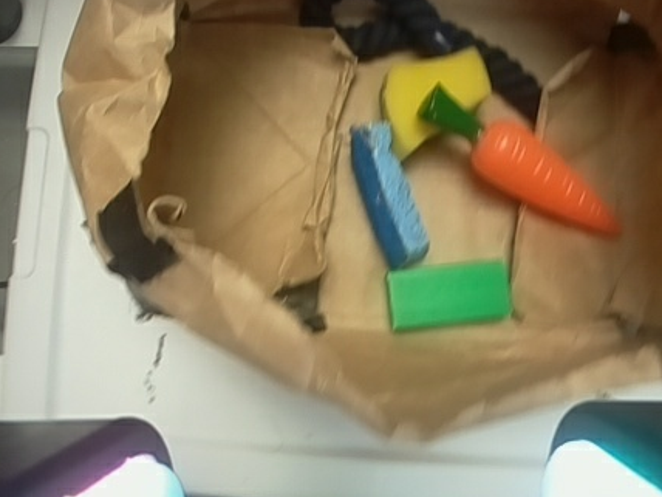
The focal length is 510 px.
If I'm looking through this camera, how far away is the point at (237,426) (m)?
0.260

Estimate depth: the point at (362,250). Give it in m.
0.267

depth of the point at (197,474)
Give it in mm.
258

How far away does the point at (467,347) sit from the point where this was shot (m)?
0.254

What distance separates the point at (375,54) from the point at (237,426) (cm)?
20.8

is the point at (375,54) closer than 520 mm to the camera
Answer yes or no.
yes

